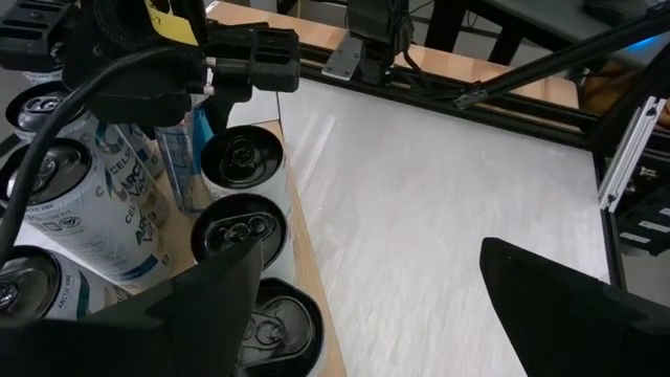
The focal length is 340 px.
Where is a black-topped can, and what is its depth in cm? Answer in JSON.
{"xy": [243, 216], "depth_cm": 19.7}
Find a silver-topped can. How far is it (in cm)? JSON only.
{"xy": [34, 105], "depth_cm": 24.3}
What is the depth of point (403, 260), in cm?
40.2
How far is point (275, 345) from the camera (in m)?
0.161
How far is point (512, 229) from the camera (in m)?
0.432
